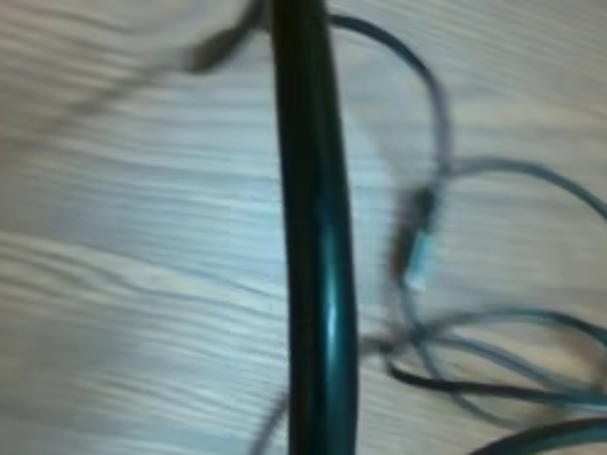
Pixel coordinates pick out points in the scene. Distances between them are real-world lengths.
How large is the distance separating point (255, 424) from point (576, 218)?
0.194 meters

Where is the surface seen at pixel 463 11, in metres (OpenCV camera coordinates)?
(0.079, -0.107, 0.399)

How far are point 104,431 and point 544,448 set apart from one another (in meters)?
0.220

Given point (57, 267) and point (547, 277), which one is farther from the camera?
point (547, 277)

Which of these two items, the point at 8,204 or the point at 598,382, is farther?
the point at 598,382

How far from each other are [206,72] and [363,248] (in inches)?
4.31

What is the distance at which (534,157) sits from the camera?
40.6 centimetres

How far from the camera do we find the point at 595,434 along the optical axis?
0.408 metres

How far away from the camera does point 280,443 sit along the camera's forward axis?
0.368 m

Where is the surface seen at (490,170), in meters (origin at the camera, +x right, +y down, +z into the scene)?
(0.094, -0.028, 0.399)

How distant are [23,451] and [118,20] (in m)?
0.194

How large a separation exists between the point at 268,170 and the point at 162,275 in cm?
6.9

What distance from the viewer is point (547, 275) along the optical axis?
1.328 feet

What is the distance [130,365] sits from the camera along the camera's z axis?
354 mm

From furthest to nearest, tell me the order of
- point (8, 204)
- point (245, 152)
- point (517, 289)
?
point (517, 289)
point (245, 152)
point (8, 204)

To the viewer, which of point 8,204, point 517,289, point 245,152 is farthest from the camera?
point 517,289

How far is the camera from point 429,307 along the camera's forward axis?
0.389 m

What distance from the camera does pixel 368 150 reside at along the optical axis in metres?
0.384

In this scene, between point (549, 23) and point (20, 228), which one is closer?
point (20, 228)

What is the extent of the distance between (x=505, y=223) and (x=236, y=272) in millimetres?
139

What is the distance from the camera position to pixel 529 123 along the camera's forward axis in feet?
1.330

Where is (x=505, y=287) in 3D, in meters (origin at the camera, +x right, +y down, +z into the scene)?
(0.102, 0.031, 0.399)

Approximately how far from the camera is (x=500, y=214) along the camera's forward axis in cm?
39.9
